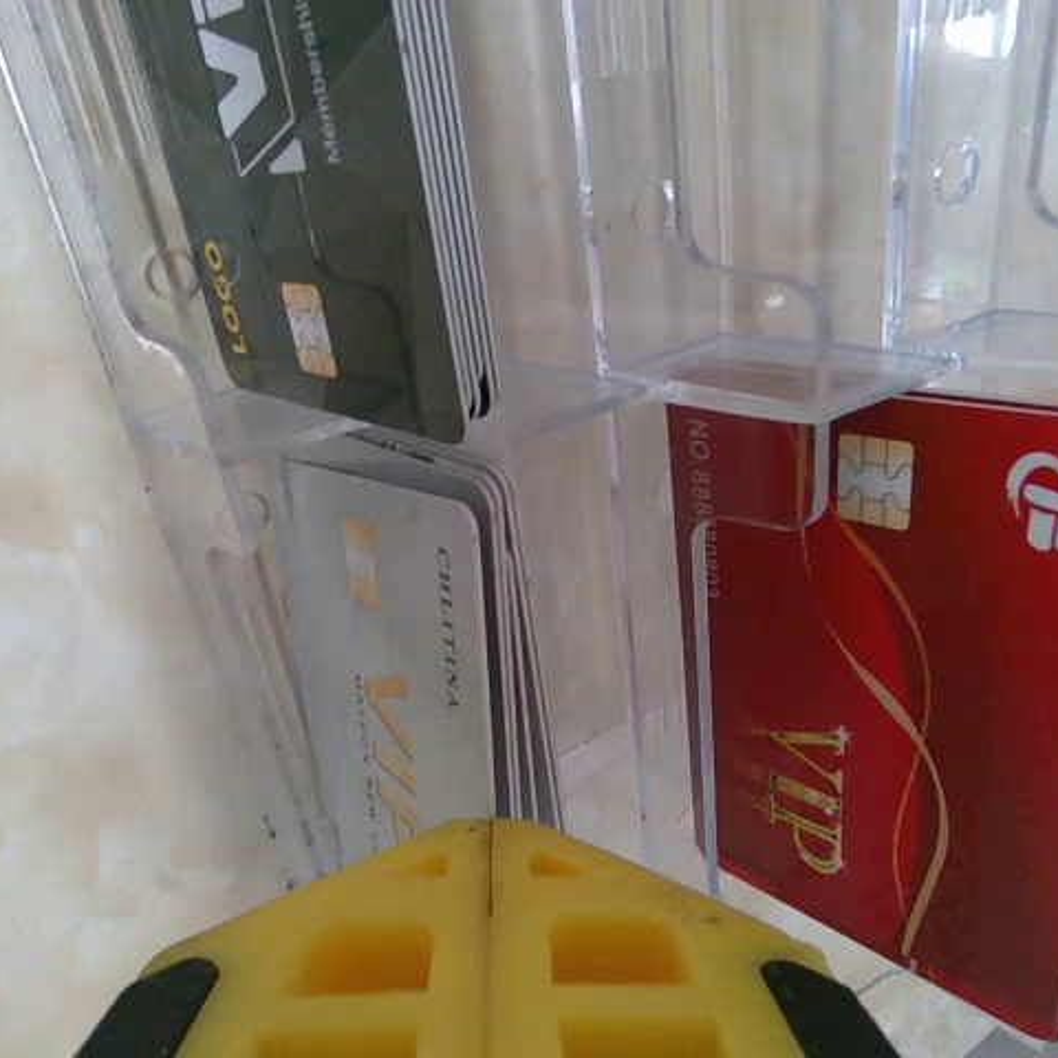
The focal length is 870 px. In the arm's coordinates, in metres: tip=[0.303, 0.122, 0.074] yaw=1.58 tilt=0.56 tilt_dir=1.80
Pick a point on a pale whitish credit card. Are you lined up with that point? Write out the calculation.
Pale whitish credit card: at (386, 574)
Where the gripper would land: (416, 781)
Offset right in the image ≈ -0.002 m
Offset up in the image ≈ 0.028 m
Image right, in the arm's axes = (cos(yaw), sin(yaw)) = (cos(1.58), sin(1.58)) = (-0.009, 1.000)
Image up, in the arm's axes = (-sin(yaw), cos(yaw)) = (-1.000, -0.009)
Move = offset right × image right + offset up × image up = -0.002 × (-0.009, 1.000) + 0.028 × (-1.000, -0.009) = (-0.028, -0.002) m
Goal = tip + move = (0.303, 0.122) + (-0.028, -0.002) = (0.275, 0.120) m
Length of the move = √((-0.028)² + (-0.002)²) = 0.028 m
Lined up (within 0.02 m)? 0.028 ≥ 0.02, so no
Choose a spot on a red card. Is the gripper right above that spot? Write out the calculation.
Red card: at (935, 655)
Where the gripper would land: (416, 781)
Offset right in the image ≈ 0.052 m
Offset up in the image ≈ 0.018 m
Image right, in the arm's axes = (cos(yaw), sin(yaw)) = (cos(1.58), sin(1.58)) = (-0.009, 1.000)
Image up, in the arm's axes = (-sin(yaw), cos(yaw)) = (-1.000, -0.009)
Move = offset right × image right + offset up × image up = 0.052 × (-0.009, 1.000) + 0.018 × (-1.000, -0.009) = (-0.018, 0.052) m
Goal = tip + move = (0.303, 0.122) + (-0.018, 0.052) = (0.285, 0.174) m
Length of the move = √((-0.018)² + 0.052²) = 0.055 m
Lined up (within 0.02 m)? 0.055 ≥ 0.02, so no
